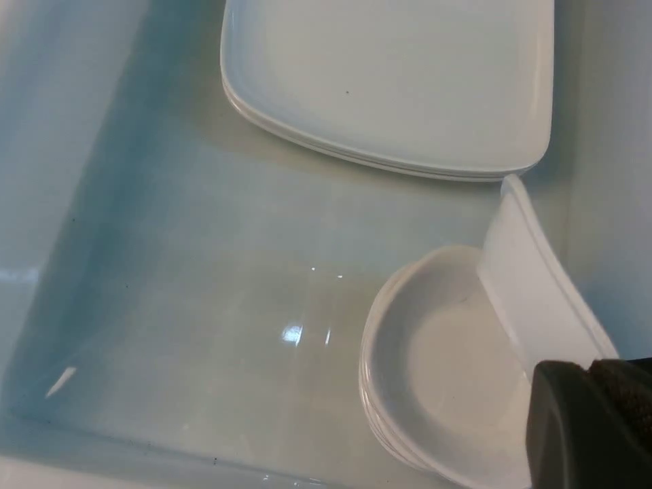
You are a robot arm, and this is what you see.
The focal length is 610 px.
Tell me how far into the scene the spot at pixel (7, 208) sits, measured from the camera.
A) 0.382 m
B) 0.776 m
C) 1.577 m
-> A) 0.382 m
Is the spot at pixel (604, 466) in front of the spot at pixel (239, 371), as seen from the camera?
A) Yes
B) No
-> A) Yes
Length of the straight line joining the spot at pixel (604, 466) and the spot at pixel (515, 442)?
A) 1.313 m
B) 0.603 m
C) 0.277 m
D) 0.127 m
-> C) 0.277 m
Tell me how far into the scene the spot at pixel (309, 111) sits, measured from the camera.
A) 0.860 m
B) 0.411 m
-> B) 0.411 m
What's the distance from my viewpoint to the spot at pixel (515, 442)?
A) 0.339 m
B) 0.190 m
-> A) 0.339 m
What distance is the spot at pixel (89, 413) from the camera at?
A) 0.859 m
B) 0.226 m
C) 0.353 m
D) 0.550 m
-> C) 0.353 m
